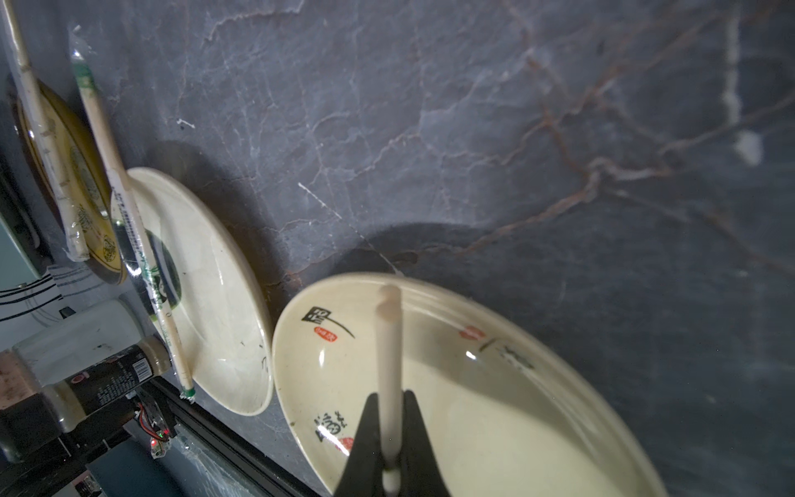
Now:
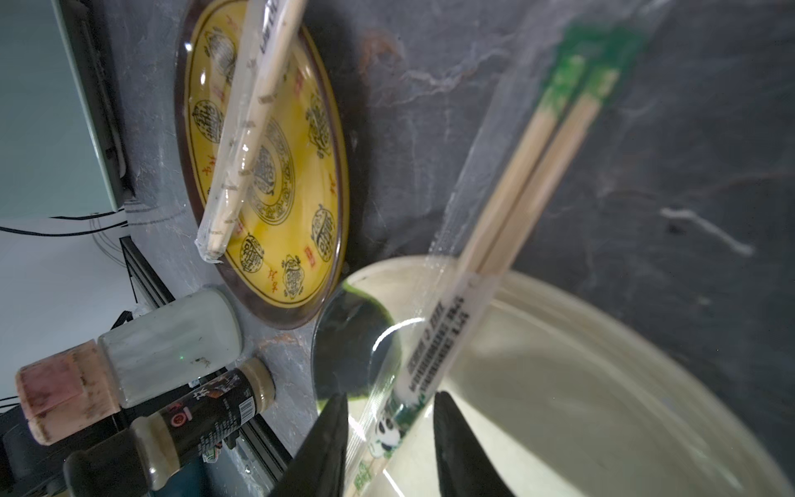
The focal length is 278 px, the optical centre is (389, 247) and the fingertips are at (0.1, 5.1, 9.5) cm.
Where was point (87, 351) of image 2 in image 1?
[2, 354]
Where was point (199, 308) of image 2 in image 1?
[99, 312]
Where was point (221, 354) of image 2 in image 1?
[122, 340]
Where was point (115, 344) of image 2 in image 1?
[24, 346]
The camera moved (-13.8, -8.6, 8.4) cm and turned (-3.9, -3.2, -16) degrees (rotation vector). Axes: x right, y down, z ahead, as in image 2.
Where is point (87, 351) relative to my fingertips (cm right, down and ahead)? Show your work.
Same point in image 1: (2, 354)
Lens distortion: small
Without the rotation = (2, 354) rotated by (3.9, 3.2, 16) degrees = (37, 228)
Disparity in y = 228 - 351 = -123 px
Pixels from centre = 228 - 247 = -19 px
Depth = (focal length * move down - pixels from centre * move ahead) / disparity = (278 * (-8.6) - (-19) * 8.4) / (-123) = (-2390.8 - (-159.6)) / (-123) = -2231.2 / (-123) = 18.1 cm
Right of the camera ≈ -19.8 cm
Down from the camera ≈ 6.3 cm
From the fingertips = (right, down, depth) - fingertips = (-19.8, 6.3, 18.1) - (0.1, 5.1, 9.5) = (-19.9, 1.2, 8.6) cm
Between the fingers? no
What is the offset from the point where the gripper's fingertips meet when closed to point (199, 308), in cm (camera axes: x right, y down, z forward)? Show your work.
Same point in image 1: (99, 312)
Lens distortion: small
Without the rotation = (99, 312) rotated by (3.9, 3.2, 16) degrees = (127, 214)
Disparity in y = 214 - 308 = -94 px
Pixels from centre = 214 - 247 = -33 px
Depth = (focal length * move down - pixels from centre * move ahead) / disparity = (278 * (-8.6) - (-33) * 8.4) / (-94) = (-2390.8 - (-277.2)) / (-94) = -2113.6 / (-94) = 22.5 cm
Right of the camera ≈ -15.5 cm
Down from the camera ≈ 4.6 cm
From the fingertips = (right, down, depth) - fingertips = (-15.5, 4.6, 22.5) - (0.1, 5.1, 9.5) = (-15.6, -0.5, 13.0) cm
Between the fingers? no
